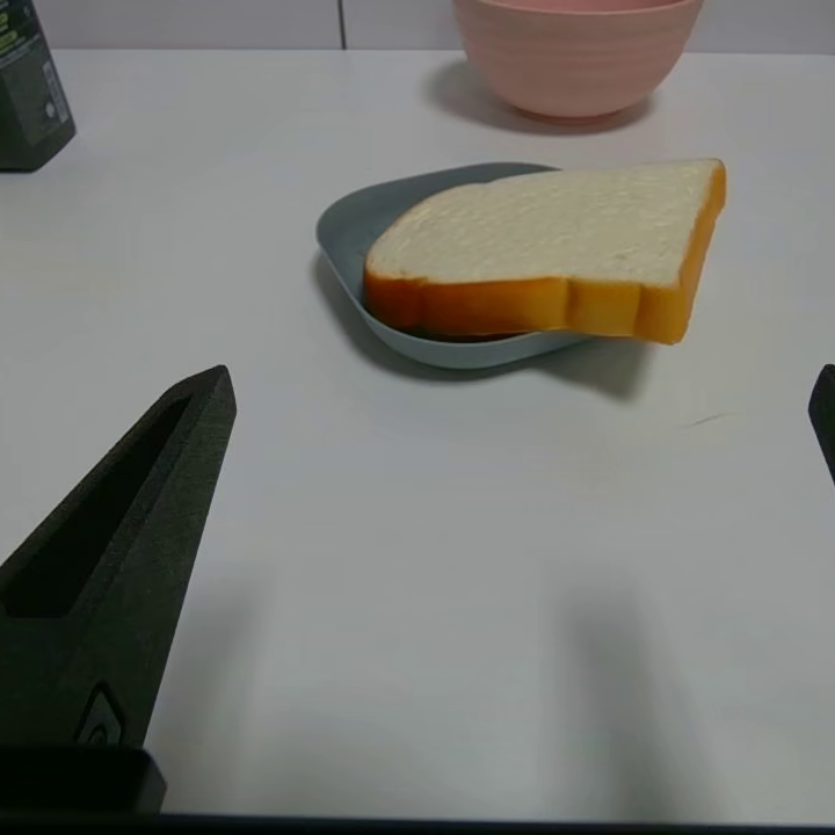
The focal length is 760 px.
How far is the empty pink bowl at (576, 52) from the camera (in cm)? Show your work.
Actual span ≈ 12.1 cm
Edges: (469, 60), (677, 60)
Span in the image = 677 - 469 = 208 px
Depth = focal length × actual span / span in the image = 760 × 12.1 / 208 = 44.2 cm
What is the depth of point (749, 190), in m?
0.402
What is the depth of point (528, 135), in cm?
45.5
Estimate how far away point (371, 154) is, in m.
0.436
